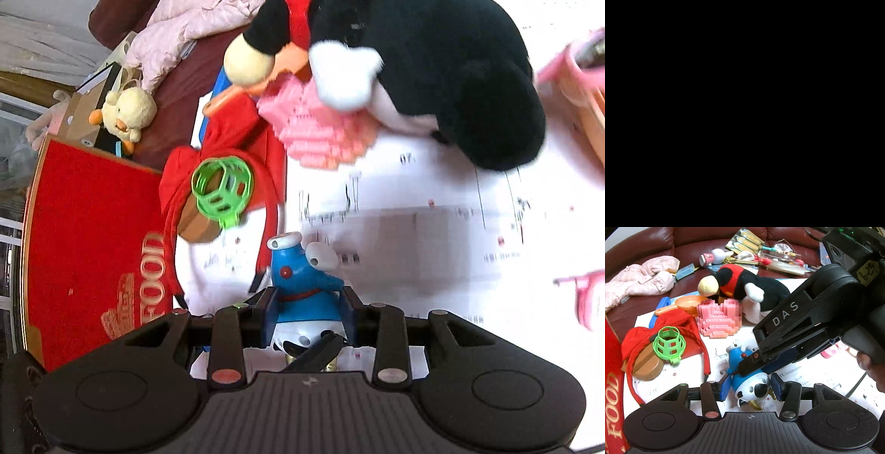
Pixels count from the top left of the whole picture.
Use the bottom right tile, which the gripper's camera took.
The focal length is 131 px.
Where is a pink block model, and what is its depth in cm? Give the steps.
Pixel: (720, 317)
Opposite edges: (696, 319), (741, 318)
Size in the image = sqrt((741 - 696)^2 + (319 - 318)^2) = 45 px
True size: about 9.1 cm
Depth = focal length * true size / size in the image = 131 * 9.1 / 45 = 26.5 cm
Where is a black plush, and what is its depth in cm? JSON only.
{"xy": [753, 286], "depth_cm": 20.5}
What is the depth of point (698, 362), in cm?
21.6
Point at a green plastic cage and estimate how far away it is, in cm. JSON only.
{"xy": [668, 342], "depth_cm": 17.8}
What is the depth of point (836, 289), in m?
0.054
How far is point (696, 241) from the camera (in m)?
0.627
